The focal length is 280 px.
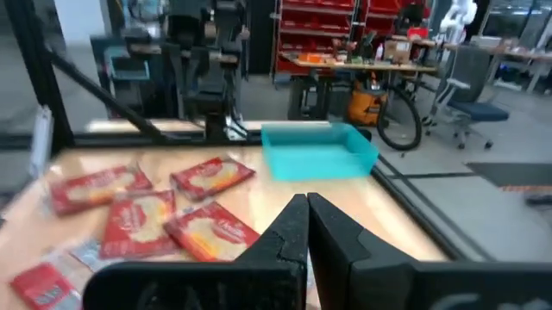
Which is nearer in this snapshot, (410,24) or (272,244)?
(272,244)

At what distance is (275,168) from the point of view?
0.548m

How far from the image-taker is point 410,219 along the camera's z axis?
475 millimetres

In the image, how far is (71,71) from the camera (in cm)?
53.0

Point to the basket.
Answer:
[319,151]

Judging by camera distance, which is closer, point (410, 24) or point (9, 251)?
point (9, 251)

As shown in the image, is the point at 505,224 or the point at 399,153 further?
the point at 399,153

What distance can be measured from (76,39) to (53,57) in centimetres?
466.4

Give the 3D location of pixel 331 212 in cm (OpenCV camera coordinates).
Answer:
(1.7, 1.7, 8.6)

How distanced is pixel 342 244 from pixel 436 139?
317.9 centimetres

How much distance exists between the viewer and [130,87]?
218.3 cm

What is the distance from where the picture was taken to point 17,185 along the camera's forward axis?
49.4 centimetres

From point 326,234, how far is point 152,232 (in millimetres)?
365

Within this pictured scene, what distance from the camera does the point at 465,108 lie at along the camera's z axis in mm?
2677

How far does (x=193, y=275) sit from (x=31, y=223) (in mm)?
520

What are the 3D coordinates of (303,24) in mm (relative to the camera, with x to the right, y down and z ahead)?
(286, -1474, 3092)

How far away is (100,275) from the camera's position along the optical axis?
0.035m

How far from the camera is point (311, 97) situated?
116.15 inches
